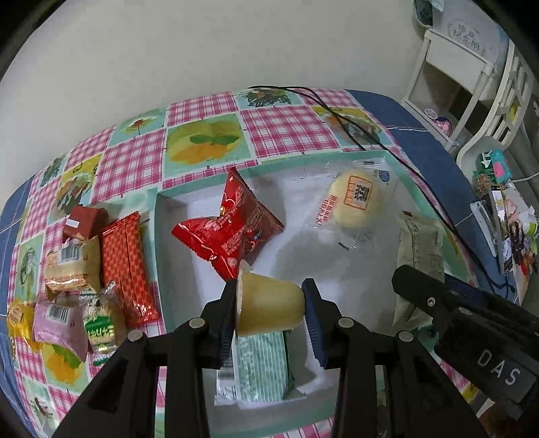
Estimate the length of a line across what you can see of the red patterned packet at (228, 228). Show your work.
Actual size ~ 6.7 cm
Edges: (201, 257), (257, 199)
Size in the image = sqrt((257 - 201)**2 + (257 - 199)**2) = 81 px
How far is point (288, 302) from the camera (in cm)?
9.9
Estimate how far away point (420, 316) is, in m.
0.108
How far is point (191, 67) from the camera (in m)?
0.274
